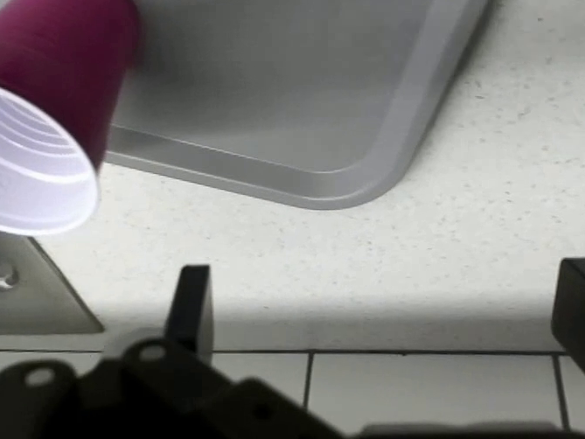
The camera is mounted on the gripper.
<question>For the spot at pixel [109, 147] and the spot at pixel [80, 17], whose distance to the camera is larger?</question>
<answer>spot at pixel [109, 147]</answer>
<question>Does the spot at pixel [19, 15] or the spot at pixel [580, 49] sit farther from the camera?</question>
<answer>spot at pixel [580, 49]</answer>
<question>Who's farther from the camera here, the spot at pixel [143, 44] or the spot at pixel [553, 408]?</question>
<answer>spot at pixel [553, 408]</answer>
